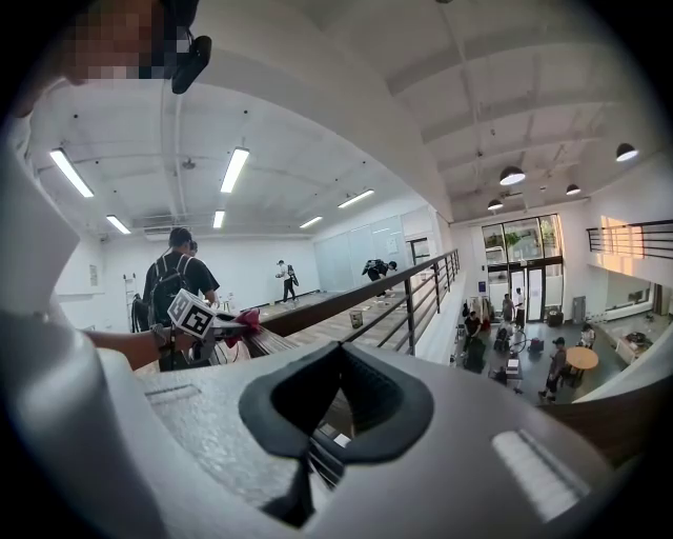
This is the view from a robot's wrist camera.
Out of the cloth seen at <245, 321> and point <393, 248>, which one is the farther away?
Point <393, 248>.

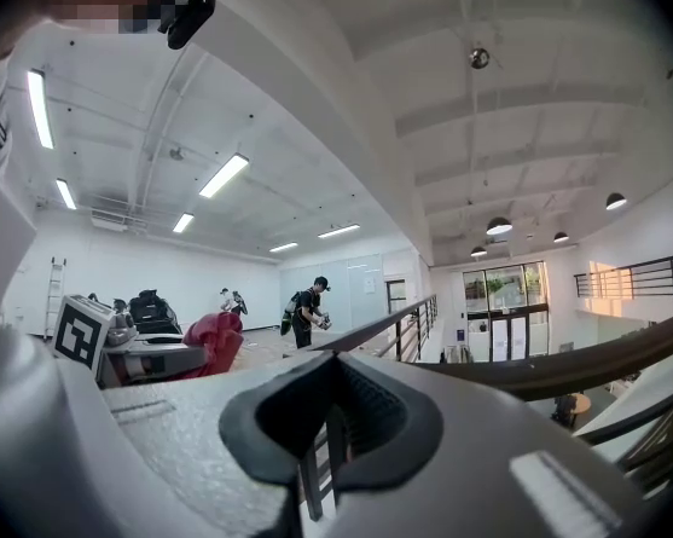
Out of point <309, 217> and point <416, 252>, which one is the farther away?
Point <309, 217>.

